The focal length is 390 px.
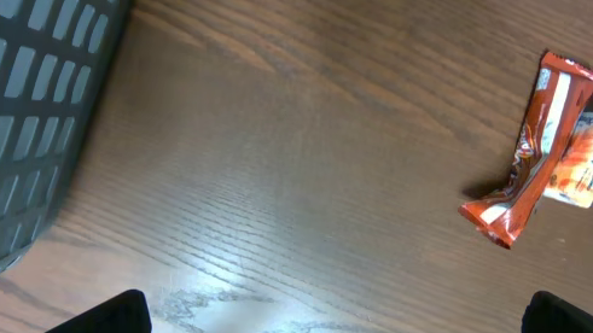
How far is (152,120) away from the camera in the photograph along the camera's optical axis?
1.094ft

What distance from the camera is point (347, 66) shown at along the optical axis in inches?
12.87

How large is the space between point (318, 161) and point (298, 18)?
0.118m

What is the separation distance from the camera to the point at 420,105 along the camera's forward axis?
1.075 feet

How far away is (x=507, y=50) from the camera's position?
32.3cm

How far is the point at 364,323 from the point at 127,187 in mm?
234

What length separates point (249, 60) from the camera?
329 millimetres

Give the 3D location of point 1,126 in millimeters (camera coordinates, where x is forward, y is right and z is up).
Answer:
(211, -147, 20)

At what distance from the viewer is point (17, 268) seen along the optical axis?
34.4cm

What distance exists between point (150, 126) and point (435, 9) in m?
0.256

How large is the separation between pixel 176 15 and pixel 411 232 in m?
0.266

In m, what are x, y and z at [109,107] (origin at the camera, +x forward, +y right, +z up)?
(0.334, -0.150, 0.047)

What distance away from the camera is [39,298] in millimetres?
345

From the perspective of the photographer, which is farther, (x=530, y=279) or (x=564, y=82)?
(x=530, y=279)

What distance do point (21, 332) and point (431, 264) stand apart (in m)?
0.354

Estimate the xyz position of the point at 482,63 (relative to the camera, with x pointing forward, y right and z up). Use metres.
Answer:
(0.324, 0.160, 0.089)

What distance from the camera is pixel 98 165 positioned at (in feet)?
1.105

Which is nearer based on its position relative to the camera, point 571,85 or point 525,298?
point 571,85

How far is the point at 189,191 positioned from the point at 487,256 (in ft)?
0.875

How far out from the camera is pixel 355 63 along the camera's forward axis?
1.072ft
